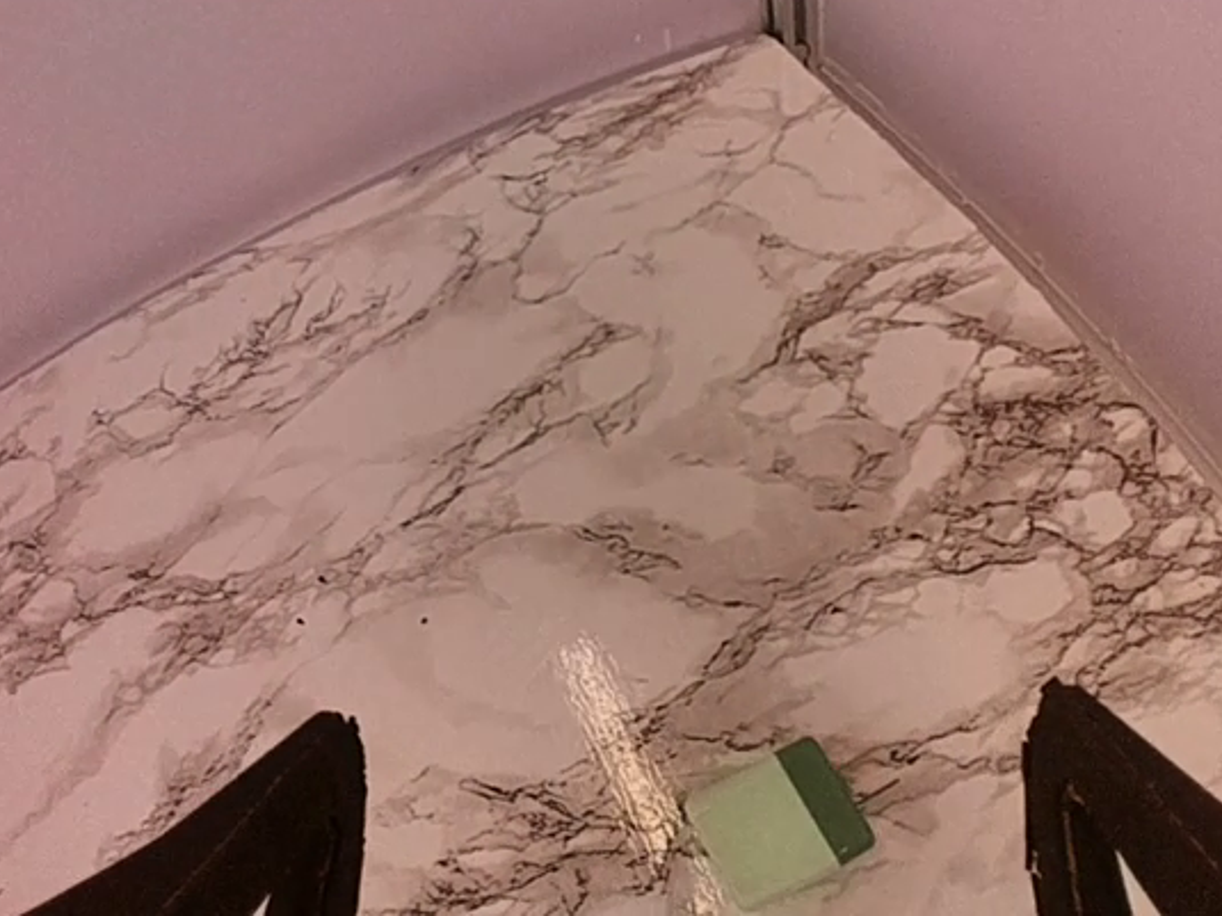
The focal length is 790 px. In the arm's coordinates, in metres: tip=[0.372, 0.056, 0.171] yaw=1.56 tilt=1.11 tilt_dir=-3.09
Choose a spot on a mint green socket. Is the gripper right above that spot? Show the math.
Mint green socket: pixel (777, 825)
Where the gripper would land: (743, 825)
Gap right in the image ≈ 0.010 m
Gap up in the image ≈ -0.001 m
Image right, in the arm's axes = (cos(yaw), sin(yaw)) = (cos(1.56), sin(1.56)) = (0.011, 1.000)
Image up, in the arm's axes = (-sin(yaw), cos(yaw)) = (-1.000, 0.011)
Move = gap right × image right + gap up × image up = 0.010 × (0.011, 1.000) + (-0.001) × (-1.000, 0.011) = (0.001, 0.010) m
Target = tip + move = (0.372, 0.056) + (0.001, 0.010) = (0.373, 0.066) m
Distance to move = √(0.001² + 0.010²) = 0.010 m
Lined up (within 0.02 m)? 0.010 < 0.02, so yes
